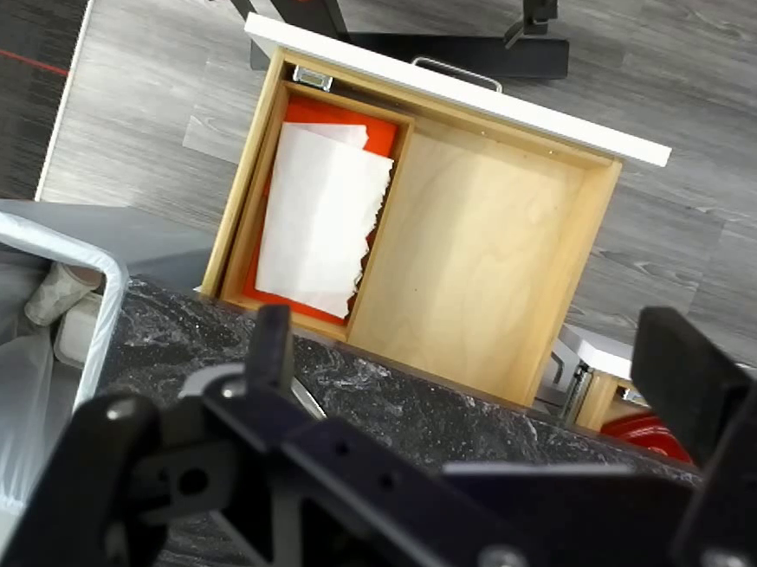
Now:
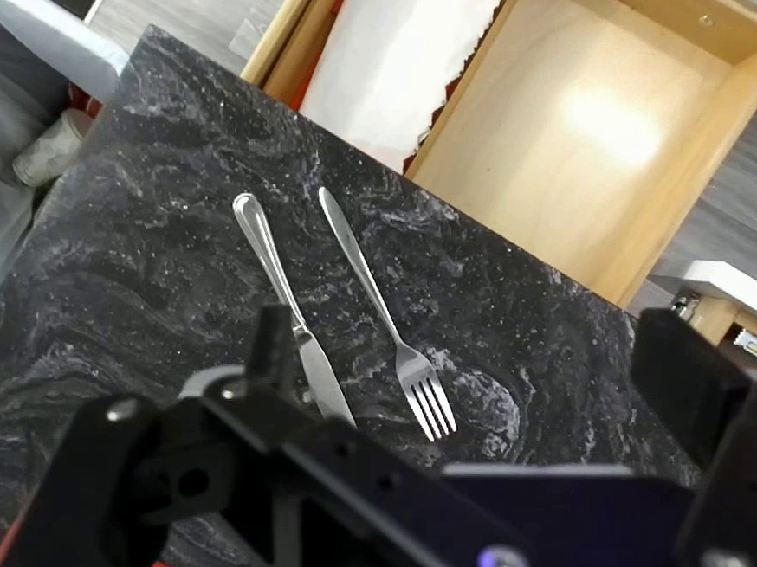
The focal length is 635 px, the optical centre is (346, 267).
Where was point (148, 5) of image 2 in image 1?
[101, 123]
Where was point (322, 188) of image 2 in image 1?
hidden
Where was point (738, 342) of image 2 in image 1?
[626, 397]
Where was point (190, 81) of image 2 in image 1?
[170, 314]
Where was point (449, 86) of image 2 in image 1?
[368, 237]
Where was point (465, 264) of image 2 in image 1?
[403, 406]
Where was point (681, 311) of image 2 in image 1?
[581, 380]
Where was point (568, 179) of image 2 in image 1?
[478, 284]
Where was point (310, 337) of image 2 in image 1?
hidden
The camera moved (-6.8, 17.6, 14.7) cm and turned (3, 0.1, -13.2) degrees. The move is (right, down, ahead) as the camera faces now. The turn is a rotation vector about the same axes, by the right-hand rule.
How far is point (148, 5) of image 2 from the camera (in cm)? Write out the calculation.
Match in image 1: (101, 123)
Lens distortion: small
Corrected for the turn = (101, 123) rotated by (-3, -0.1, 13.2) degrees = (138, 106)
Shift in y = 106 - 5 = 101 px
Pixels from centre = 106 - 267 = -161 px
Depth = (focal length * move down - pixels from centre * move ahead) / shift = (635 * 17.6 - (-161) * 14.7) / 101 = (11176 - (-2366.7)) / 101 = 13542.7 / 101 = 134.1 cm
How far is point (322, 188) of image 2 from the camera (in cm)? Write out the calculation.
Match in image 1: hidden, so can't triangulate
Depth by eye ~ 46.7 cm
